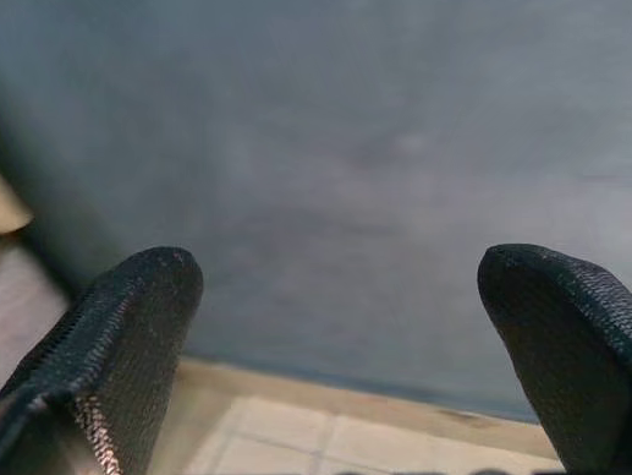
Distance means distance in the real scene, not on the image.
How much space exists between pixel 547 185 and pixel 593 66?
11.5cm

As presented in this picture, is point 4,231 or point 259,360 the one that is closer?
point 4,231

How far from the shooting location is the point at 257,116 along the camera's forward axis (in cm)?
51.7

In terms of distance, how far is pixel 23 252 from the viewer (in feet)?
2.616

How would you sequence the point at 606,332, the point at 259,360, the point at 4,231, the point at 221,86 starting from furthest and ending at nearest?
the point at 259,360
the point at 4,231
the point at 221,86
the point at 606,332

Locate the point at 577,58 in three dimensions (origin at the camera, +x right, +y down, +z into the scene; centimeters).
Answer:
(19.7, -13.5, 37.2)

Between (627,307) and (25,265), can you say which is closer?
(627,307)

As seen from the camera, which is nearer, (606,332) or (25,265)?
(606,332)

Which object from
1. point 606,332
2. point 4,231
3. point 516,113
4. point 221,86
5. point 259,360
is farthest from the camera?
point 259,360

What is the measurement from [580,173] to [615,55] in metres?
0.107

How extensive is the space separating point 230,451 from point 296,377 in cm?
18.0

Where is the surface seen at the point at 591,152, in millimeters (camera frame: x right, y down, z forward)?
(232, -72, 419)

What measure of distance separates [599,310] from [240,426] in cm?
93.3

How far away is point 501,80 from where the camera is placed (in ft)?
1.323

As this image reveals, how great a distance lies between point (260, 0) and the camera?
0.426 meters

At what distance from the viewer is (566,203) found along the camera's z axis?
460mm

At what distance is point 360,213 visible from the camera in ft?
1.837

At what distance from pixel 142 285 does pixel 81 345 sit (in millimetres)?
16

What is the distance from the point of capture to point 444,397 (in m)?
0.779

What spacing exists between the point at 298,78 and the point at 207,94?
112 millimetres

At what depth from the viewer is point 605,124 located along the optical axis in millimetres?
399

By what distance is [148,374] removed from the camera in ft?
0.238

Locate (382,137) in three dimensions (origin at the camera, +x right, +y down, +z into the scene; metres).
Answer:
(0.064, -0.097, 0.482)
